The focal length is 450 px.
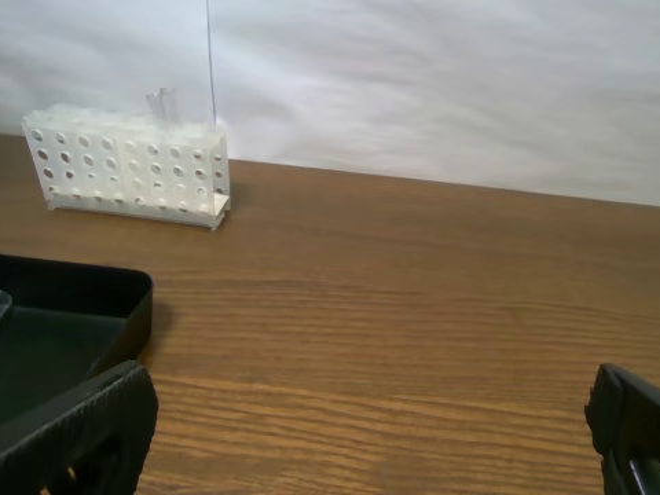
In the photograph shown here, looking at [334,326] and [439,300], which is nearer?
[334,326]

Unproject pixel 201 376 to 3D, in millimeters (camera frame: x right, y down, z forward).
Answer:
(-87, 89, 317)

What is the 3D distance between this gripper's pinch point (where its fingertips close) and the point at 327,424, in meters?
0.207

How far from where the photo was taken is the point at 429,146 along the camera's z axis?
606mm

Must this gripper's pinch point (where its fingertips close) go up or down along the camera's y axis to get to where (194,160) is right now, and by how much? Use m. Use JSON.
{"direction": "up", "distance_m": 0.114}

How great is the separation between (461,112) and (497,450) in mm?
434

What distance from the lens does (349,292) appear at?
0.406 meters

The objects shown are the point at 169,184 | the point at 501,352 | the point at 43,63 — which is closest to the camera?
the point at 501,352

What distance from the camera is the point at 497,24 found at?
20.31 inches

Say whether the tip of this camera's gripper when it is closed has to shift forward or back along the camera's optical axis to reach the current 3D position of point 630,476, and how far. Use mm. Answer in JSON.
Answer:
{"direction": "back", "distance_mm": 18}

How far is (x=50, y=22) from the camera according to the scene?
1.883ft

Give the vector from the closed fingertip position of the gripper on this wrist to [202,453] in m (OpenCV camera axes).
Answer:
(-0.083, 0.089, 0.170)

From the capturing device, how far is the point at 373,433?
0.284 meters

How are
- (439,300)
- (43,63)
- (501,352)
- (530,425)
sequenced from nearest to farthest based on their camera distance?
(530,425), (501,352), (439,300), (43,63)

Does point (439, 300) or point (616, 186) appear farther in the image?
point (616, 186)

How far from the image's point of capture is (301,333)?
0.357 m

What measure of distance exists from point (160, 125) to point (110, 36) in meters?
0.199

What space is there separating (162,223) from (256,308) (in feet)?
0.562

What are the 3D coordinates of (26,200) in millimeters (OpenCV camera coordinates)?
(-322, -50, 509)

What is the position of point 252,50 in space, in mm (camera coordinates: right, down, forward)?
(-94, -243, 565)

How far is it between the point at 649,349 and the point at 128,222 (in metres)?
0.509

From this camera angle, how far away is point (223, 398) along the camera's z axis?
0.302 metres

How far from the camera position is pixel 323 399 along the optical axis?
0.304 m

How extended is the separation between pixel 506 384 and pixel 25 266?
36.4 cm

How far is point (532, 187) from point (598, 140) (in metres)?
0.103

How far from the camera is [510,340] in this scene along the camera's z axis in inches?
14.29
